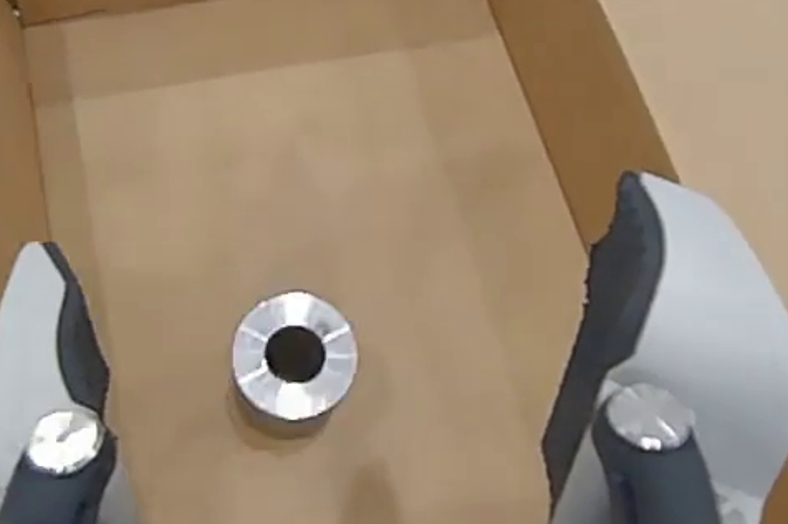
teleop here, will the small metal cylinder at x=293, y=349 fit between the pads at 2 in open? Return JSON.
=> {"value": true}
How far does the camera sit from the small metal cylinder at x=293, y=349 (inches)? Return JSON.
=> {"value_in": 9.7}
